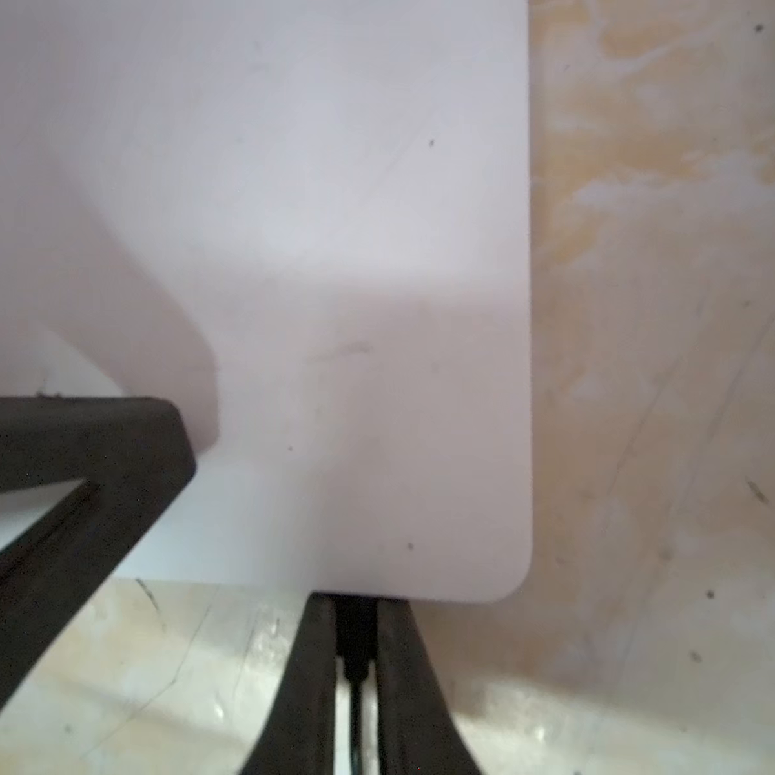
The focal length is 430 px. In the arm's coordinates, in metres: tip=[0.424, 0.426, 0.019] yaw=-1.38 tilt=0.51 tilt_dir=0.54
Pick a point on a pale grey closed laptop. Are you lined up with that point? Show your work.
Pale grey closed laptop: at (332, 268)
Going straight down, the gripper lands at: (354, 628)
Error right in the image ≈ -0.002 m
Error up in the image ≈ 0.070 m
Image right, in the arm's axes = (cos(yaw), sin(yaw)) = (cos(-1.38), sin(-1.38)) = (0.190, -0.982)
Image up, in the arm's axes = (-sin(yaw), cos(yaw)) = (0.982, 0.190)
Move = error right * image right + error up * image up = -0.002 * (0.190, -0.982) + 0.070 * (0.982, 0.190) = (0.068, 0.015) m
Target = tip + move = (0.424, 0.426) + (0.068, 0.015) = (0.492, 0.441) m
Length of the move = sqrt(0.068^2 + 0.015^2) = 0.070 m
Lined up (within 0.02 m)? 0.070 >= 0.02, so no
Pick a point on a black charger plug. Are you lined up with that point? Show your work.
Black charger plug: at (356, 633)
Going straight down, the gripper lands at: (354, 628)
Error right in the image ≈ 0.001 m
Error up in the image ≈ 0.002 m
Image right, in the arm's axes = (cos(yaw), sin(yaw)) = (cos(-1.38), sin(-1.38)) = (0.190, -0.982)
Image up, in the arm's axes = (-sin(yaw), cos(yaw)) = (0.982, 0.190)
Move = error right * image right + error up * image up = 0.001 * (0.190, -0.982) + 0.002 * (0.982, 0.190) = (0.002, -0.001) m
Target = tip + move = (0.424, 0.426) + (0.002, -0.001) = (0.426, 0.425) m
Length of the move = sqrt(0.002^2 + (-0.001)^2) = 0.002 m
Lined up (within 0.02 m)? 0.002 < 0.02, so yes
